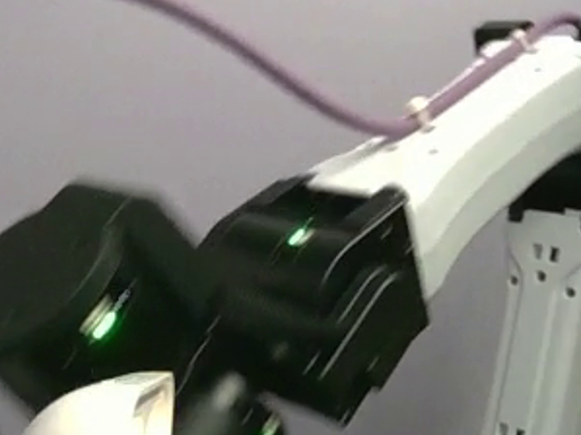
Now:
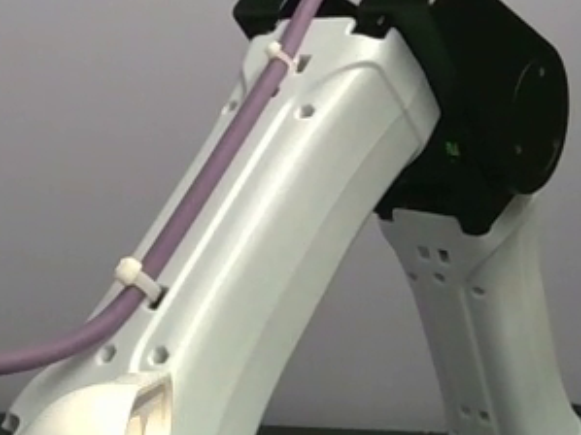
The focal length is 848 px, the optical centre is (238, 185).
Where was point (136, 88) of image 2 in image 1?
[119, 152]
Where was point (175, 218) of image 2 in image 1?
moved
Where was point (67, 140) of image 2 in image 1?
[45, 201]
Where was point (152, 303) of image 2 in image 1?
moved
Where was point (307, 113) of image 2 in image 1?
moved
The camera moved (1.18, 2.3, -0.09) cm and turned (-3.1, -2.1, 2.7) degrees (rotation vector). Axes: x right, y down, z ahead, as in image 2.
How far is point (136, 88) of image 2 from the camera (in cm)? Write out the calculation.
Same point in image 1: (119, 152)
Lens distortion: small
Corrected for the turn = (119, 152) rotated by (3.1, 2.1, -2.7) degrees = (148, 111)
Parallax in y = 111 - 88 = 23 px
Pixels from centre = 111 - 185 = -74 px
Depth = (focal length * move down - pixels from centre * move ahead) / parallax = (848 * 2.3 - (-74) * (-0.09)) / 23 = (1950.4 - 6.66) / 23 = 1943.74 / 23 = 84.5 cm
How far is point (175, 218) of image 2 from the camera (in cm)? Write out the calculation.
Same point in image 1: it moved, so can't triangulate
Estimated depth ≈ 27.0 cm
